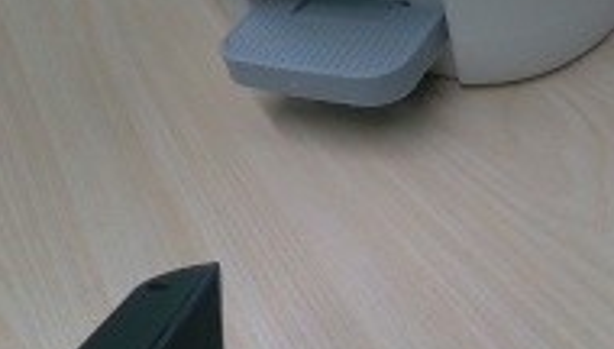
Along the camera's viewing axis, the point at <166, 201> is 23 cm out.
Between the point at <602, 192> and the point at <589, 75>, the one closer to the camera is the point at <602, 192>.
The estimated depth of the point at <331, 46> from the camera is 22 cm.
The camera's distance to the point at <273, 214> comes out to 22 cm.
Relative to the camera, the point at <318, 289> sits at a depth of 19 cm.
